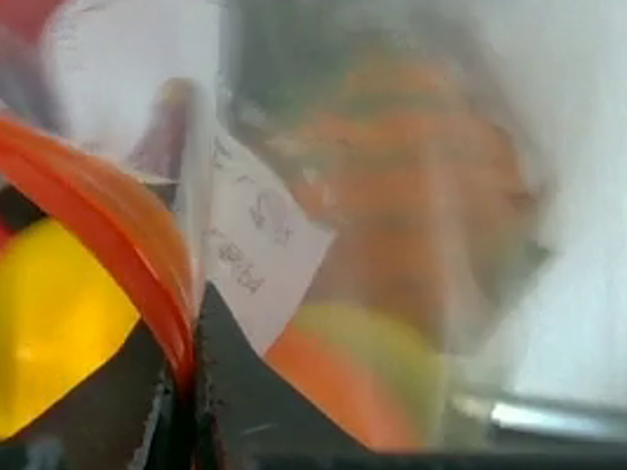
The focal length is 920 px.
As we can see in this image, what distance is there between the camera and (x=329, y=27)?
1.148 ft

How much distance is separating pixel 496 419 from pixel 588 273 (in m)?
0.073

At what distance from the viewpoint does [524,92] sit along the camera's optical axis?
0.354 meters

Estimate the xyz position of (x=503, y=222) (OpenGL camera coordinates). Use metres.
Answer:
(0.070, 0.005, -0.355)

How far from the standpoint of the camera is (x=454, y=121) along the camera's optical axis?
1.131ft

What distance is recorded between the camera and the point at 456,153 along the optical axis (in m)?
0.344

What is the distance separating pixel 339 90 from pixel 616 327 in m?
0.142

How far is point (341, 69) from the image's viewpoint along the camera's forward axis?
1.131 ft

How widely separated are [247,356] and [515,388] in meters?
0.296

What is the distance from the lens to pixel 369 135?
13.34 inches

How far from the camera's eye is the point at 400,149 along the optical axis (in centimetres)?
33.9

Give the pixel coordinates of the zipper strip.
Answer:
(66, 182)

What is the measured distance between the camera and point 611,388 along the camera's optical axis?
0.375 m

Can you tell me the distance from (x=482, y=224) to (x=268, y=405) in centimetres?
26.7

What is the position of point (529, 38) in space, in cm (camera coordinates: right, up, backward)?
(7.9, 7.4, -34.9)
